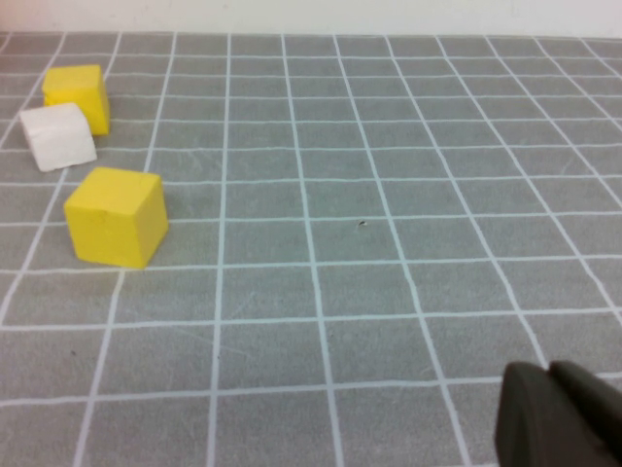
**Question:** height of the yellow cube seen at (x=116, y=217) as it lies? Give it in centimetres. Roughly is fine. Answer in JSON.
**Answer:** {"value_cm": 4}

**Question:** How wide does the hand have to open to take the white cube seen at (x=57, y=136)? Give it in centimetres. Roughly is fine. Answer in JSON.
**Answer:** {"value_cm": 4}

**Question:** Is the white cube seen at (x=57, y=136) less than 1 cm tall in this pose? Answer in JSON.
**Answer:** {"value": false}

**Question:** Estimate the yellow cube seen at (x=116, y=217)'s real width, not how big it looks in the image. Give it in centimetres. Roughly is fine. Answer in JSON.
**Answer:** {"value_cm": 5}

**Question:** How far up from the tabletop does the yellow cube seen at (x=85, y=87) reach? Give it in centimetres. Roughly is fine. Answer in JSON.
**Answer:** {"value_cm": 4}

